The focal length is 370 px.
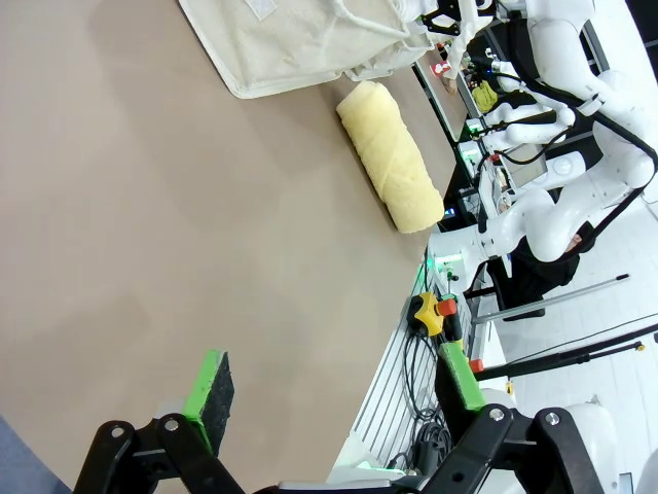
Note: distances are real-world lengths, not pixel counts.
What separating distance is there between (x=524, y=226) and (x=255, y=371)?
2.930ft

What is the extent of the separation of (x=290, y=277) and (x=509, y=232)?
0.823 m

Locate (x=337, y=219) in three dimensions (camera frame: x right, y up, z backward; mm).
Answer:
(12, 38, -424)

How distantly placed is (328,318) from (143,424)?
0.209 metres

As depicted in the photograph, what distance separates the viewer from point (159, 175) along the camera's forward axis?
24.6 centimetres

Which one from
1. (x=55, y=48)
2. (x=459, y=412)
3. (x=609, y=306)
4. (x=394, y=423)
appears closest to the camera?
(x=459, y=412)

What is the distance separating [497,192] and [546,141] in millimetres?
663

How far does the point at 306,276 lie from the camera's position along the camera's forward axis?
0.352m

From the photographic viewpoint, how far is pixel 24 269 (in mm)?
153

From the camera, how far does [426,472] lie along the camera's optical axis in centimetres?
64.2

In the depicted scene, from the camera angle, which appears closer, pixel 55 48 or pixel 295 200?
pixel 55 48

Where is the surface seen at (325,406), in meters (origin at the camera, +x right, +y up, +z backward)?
(-0.002, -0.138, -0.319)

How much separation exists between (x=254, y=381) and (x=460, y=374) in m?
0.187

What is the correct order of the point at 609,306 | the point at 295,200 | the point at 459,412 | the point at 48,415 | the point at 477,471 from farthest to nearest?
the point at 609,306
the point at 295,200
the point at 48,415
the point at 459,412
the point at 477,471

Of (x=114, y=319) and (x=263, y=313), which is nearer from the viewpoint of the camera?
(x=114, y=319)

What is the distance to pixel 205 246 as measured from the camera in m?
0.265

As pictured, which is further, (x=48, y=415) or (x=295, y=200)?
(x=295, y=200)

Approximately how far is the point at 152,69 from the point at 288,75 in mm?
139

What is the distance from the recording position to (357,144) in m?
0.505

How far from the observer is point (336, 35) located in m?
0.301

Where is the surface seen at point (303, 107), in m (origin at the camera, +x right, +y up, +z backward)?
(-0.029, 0.178, -0.433)

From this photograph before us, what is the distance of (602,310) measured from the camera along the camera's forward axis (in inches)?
92.36

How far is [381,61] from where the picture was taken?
0.568 meters
